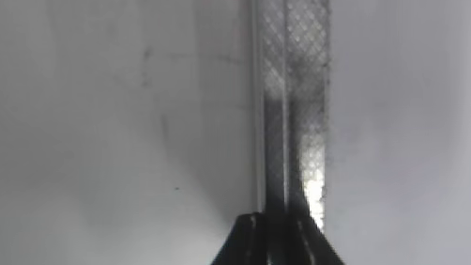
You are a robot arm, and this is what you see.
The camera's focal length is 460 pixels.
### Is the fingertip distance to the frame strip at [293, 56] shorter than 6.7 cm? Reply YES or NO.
YES

